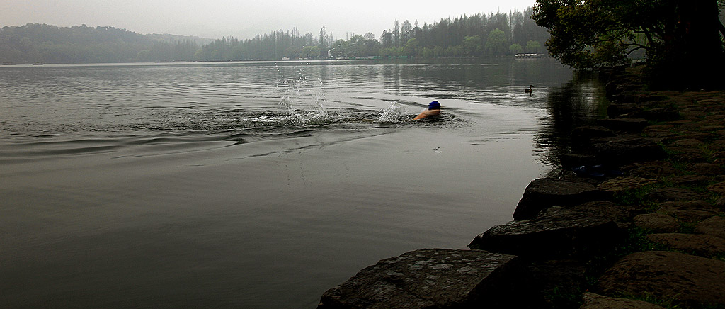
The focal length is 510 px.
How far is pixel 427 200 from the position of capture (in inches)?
251

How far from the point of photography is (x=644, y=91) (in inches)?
625

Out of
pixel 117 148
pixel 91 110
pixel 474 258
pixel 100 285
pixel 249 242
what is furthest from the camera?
pixel 91 110

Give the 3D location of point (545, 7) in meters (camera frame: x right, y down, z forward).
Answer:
(9.88, -7.93, 27.50)

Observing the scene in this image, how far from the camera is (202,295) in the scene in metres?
3.94

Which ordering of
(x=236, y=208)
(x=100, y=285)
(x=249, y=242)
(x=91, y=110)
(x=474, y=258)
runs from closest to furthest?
(x=474, y=258), (x=100, y=285), (x=249, y=242), (x=236, y=208), (x=91, y=110)

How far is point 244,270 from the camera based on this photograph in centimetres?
439

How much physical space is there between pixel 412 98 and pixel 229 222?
57.4 feet

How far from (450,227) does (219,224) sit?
8.30 ft

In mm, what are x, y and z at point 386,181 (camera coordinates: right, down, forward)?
(347, 399, 7445)

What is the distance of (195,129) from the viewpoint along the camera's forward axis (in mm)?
13172

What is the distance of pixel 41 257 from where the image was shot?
4.79 meters

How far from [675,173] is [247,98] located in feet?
65.8

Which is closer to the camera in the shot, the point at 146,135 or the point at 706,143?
the point at 706,143

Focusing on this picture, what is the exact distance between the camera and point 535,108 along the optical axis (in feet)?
57.9

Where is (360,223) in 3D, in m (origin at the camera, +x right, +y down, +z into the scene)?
(-0.03, 0.75, 5.56)

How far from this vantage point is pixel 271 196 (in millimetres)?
6797

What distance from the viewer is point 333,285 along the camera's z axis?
13.2 ft

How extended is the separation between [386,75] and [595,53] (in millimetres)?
25455

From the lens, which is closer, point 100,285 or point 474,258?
point 474,258

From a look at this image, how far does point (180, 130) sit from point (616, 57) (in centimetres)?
2704

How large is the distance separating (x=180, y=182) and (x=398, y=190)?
3310mm
